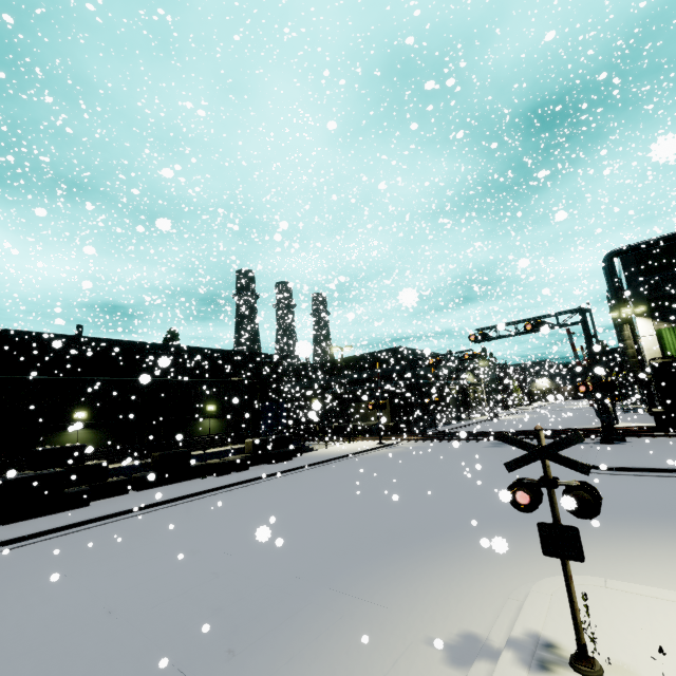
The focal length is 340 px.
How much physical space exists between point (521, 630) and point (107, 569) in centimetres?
1003

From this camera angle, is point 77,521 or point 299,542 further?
point 77,521

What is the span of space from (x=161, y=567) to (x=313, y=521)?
4.74m

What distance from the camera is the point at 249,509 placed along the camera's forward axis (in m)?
13.9

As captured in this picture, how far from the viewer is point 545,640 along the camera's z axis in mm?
4766

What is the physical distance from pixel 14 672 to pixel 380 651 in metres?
5.90

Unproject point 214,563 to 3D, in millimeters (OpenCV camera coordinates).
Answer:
(-3254, 5963, 8938)

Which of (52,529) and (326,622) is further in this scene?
(52,529)

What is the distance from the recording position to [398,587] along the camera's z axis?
698 cm

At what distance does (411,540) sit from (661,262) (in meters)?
34.7

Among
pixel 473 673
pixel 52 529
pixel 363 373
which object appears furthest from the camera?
pixel 363 373

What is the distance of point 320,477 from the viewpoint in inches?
758

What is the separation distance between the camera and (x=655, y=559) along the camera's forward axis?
23.9 feet

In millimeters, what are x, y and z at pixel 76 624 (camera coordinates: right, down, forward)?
(-5139, 5637, 6645)

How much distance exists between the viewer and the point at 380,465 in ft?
71.4

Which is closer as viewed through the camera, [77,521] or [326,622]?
[326,622]

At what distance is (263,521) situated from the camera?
40.0ft

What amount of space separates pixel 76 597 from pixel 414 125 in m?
12.2

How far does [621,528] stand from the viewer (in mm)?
8977

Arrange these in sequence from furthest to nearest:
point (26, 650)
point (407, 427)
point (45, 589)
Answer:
1. point (407, 427)
2. point (45, 589)
3. point (26, 650)

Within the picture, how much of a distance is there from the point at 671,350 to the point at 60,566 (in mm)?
40538

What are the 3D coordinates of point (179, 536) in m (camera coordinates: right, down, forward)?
(-5.35, 6.67, 11.38)

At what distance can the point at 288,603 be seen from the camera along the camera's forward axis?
22.1 feet
